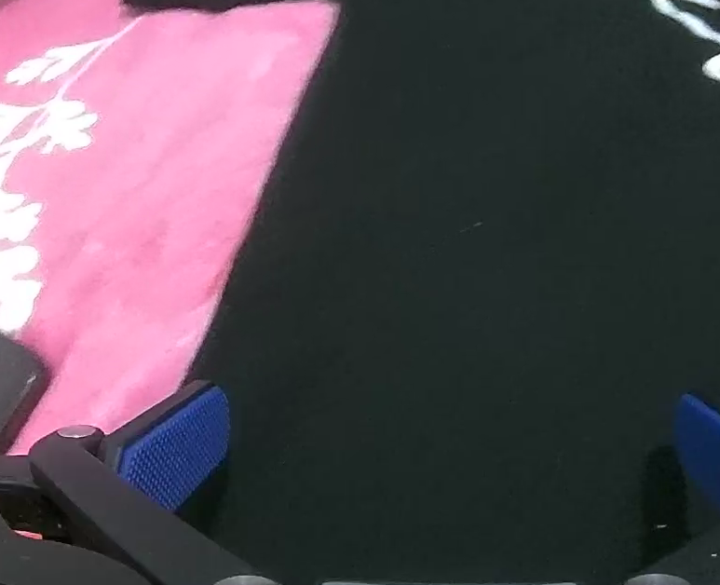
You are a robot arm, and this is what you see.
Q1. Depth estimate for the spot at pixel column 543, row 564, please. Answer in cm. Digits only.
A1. 14.1

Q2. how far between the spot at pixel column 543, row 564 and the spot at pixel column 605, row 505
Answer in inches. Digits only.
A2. 0.8

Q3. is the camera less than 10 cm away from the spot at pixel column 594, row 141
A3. no

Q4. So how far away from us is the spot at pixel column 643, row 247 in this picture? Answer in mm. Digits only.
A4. 193

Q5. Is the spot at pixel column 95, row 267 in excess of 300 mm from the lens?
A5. no

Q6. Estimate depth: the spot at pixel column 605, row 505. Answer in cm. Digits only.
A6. 14.7

